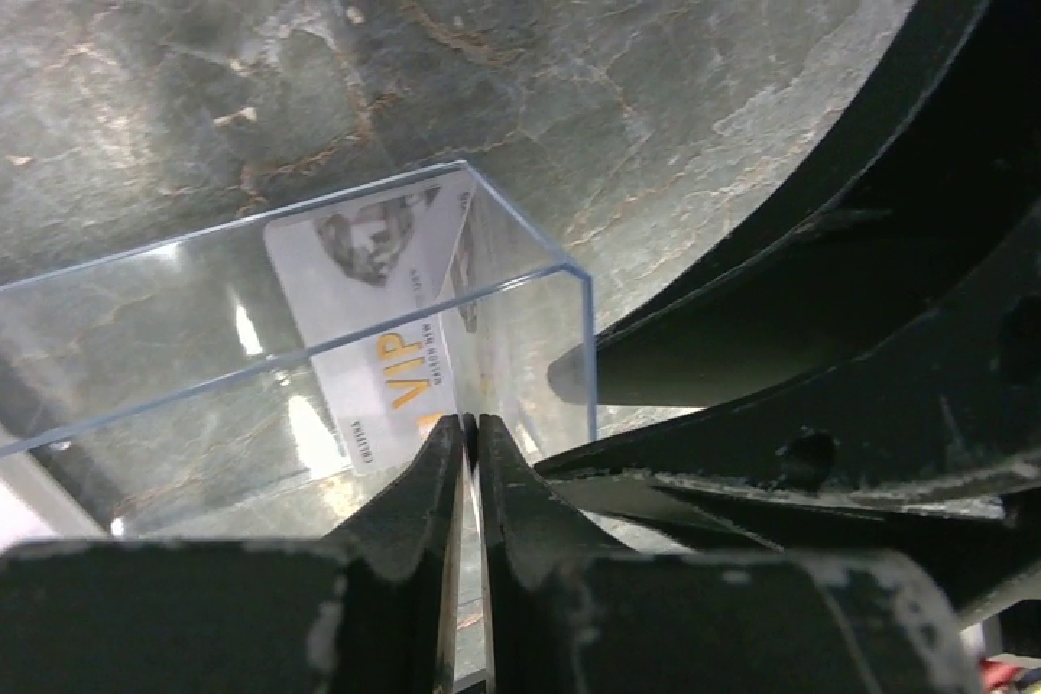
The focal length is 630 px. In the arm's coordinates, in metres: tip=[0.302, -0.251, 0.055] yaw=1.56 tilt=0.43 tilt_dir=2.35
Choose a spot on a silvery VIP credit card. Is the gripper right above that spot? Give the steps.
Silvery VIP credit card: at (376, 311)
Spot straight below the gripper: (429, 344)
Error right in the image ≈ -0.014 m
Error up in the image ≈ 0.015 m
Image right, in the arm's axes = (cos(yaw), sin(yaw)) = (cos(1.56), sin(1.56)) = (0.011, 1.000)
Image up, in the arm's axes = (-sin(yaw), cos(yaw)) = (-1.000, 0.011)
Move = error right · image right + error up · image up = -0.014 · (0.011, 1.000) + 0.015 · (-1.000, 0.011) = (-0.015, -0.014) m
Goal = tip + move = (0.302, -0.251) + (-0.015, -0.014) = (0.287, -0.265) m
Distance to move = √((-0.015)² + (-0.014)²) = 0.021 m
Lined up (within 0.02 m)? 0.021 ≥ 0.02, so no
